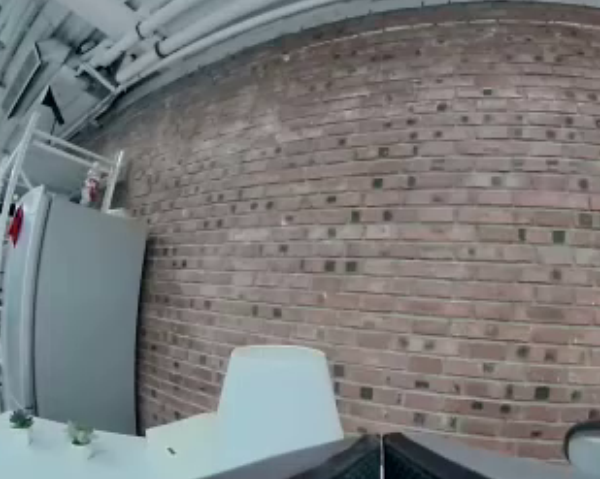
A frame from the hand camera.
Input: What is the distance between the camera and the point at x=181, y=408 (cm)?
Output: 127.2 cm
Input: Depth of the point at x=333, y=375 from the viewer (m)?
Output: 0.924 m
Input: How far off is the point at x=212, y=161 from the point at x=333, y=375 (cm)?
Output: 116.3 cm
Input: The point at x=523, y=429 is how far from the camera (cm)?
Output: 57.1 cm
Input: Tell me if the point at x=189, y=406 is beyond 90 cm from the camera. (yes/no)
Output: yes
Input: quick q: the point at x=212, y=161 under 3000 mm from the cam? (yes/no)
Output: yes
